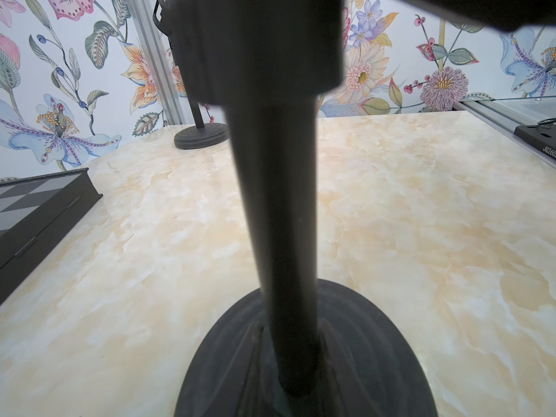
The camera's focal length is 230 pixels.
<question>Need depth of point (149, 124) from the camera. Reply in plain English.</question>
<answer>Somewhere near 63.6cm.</answer>
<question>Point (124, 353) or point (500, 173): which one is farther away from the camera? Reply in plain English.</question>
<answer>I think point (500, 173).</answer>
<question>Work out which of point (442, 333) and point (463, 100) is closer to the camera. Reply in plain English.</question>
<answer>Point (442, 333) is the nearer one.</answer>
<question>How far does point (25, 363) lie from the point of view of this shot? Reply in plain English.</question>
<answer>15.2cm, roughly.</answer>
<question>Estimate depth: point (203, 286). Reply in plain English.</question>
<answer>It's 18.0cm away.</answer>
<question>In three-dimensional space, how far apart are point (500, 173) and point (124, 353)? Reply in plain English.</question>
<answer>About 37.4cm.</answer>
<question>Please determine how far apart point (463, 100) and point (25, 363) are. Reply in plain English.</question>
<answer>Straight line: 72.8cm.</answer>
